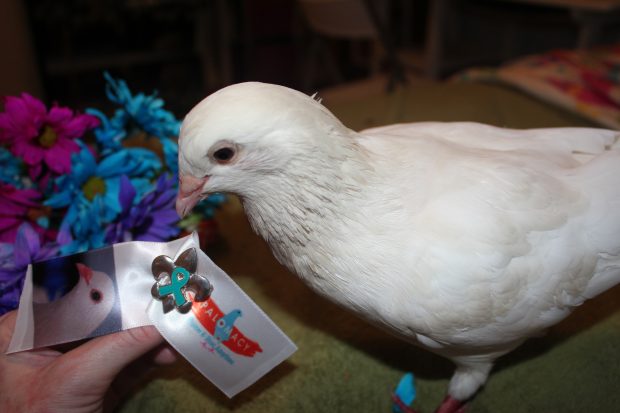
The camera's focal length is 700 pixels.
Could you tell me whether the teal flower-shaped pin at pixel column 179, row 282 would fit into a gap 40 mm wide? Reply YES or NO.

YES

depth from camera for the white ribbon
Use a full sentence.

The camera sees the white ribbon at a depth of 239 mm.

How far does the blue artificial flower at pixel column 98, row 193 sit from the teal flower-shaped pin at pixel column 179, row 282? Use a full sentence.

As the crow flies, the teal flower-shaped pin at pixel column 179, row 282 to the blue artificial flower at pixel column 98, row 193 is 73 mm.

